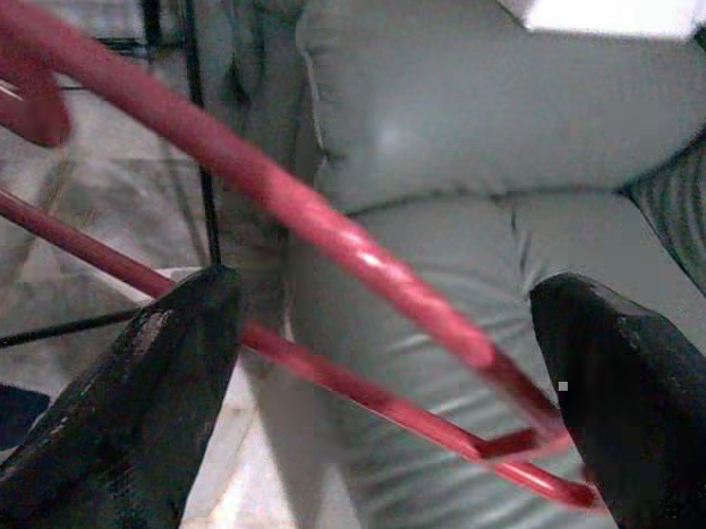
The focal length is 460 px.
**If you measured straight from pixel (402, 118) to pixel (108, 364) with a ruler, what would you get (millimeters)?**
414

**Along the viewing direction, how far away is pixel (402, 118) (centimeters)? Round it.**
44

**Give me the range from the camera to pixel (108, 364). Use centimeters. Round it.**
6

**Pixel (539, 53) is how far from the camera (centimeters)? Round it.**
50

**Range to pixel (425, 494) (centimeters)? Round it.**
38

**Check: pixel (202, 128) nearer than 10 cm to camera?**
Yes

